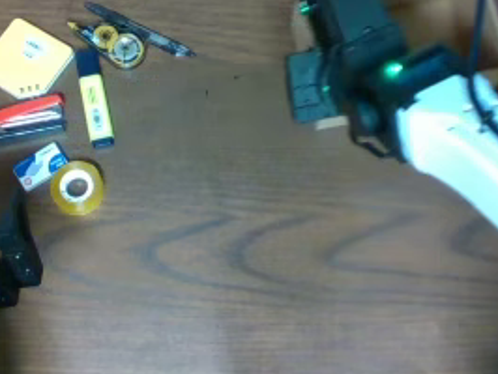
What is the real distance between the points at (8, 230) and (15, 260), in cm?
2.8
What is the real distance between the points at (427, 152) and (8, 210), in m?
0.362
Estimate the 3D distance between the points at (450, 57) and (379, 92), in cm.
5.9
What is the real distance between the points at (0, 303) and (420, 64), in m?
0.401
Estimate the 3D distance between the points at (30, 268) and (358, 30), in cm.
33.6
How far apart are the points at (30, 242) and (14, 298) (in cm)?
5.3
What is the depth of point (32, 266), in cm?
72.5
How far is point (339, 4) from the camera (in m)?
0.649
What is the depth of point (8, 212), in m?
0.732
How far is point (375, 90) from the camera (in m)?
0.605
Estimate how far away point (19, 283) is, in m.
0.742
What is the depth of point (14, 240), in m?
0.703
